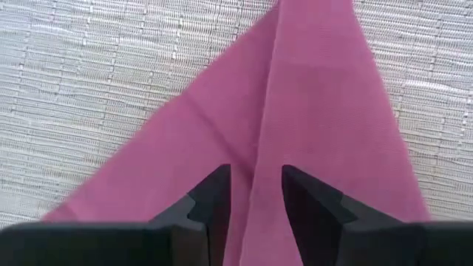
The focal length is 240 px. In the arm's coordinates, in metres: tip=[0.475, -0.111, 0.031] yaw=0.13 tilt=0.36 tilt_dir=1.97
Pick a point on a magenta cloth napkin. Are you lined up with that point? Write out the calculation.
Magenta cloth napkin: pixel (284, 104)
Where the gripper would land: (261, 170)
Offset right in the picture ~ 0.013 m
Offset up in the picture ~ 0.037 m
Picture right, in the arm's axes = (cos(yaw), sin(yaw)) = (cos(0.13), sin(0.13)) = (0.992, 0.130)
Picture up, in the arm's axes = (-sin(yaw), cos(yaw)) = (-0.130, 0.992)
Move = offset right * picture right + offset up * picture up = 0.013 * (0.992, 0.130) + 0.037 * (-0.130, 0.992) = (0.008, 0.038) m
New position = tip + move = (0.475, -0.111) + (0.008, 0.038) = (0.483, -0.073) m
Length of the move = sqrt(0.008**2 + 0.038**2) = 0.039 m
Lined up (within 0.02 m)? 0.039 >= 0.02, so no
